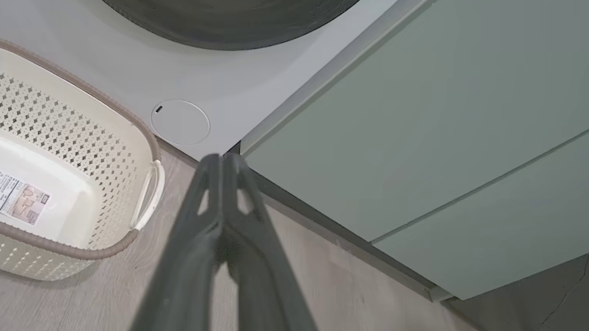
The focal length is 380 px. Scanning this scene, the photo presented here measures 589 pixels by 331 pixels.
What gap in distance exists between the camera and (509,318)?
1327mm

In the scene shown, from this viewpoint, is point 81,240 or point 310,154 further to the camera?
point 310,154

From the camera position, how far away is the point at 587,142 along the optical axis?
0.743 meters

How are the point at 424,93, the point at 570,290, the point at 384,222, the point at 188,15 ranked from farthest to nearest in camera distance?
the point at 570,290, the point at 384,222, the point at 424,93, the point at 188,15

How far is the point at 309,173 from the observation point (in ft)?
2.561

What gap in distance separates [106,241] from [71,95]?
0.683ft

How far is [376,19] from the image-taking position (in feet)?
1.759

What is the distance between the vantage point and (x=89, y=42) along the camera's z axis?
0.546 m

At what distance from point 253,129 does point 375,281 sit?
57.5cm

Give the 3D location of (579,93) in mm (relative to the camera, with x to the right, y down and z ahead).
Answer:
(460, -118, 657)

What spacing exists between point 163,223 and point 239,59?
1.021ft

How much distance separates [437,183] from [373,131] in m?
0.207

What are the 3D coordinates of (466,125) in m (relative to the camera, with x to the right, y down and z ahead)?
(0.297, -0.072, 0.698)

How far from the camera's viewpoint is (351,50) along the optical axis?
583mm

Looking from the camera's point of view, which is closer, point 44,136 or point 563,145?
point 44,136

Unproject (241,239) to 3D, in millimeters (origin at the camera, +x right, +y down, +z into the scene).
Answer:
(-11, 15, 78)

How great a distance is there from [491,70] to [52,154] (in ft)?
2.266

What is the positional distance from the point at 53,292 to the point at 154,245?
0.558ft

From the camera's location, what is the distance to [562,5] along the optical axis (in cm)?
54.1

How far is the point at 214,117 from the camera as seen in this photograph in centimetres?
66.1

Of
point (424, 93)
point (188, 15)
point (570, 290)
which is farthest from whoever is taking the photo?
point (570, 290)

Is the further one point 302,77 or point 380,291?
point 380,291

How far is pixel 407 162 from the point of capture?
2.512ft
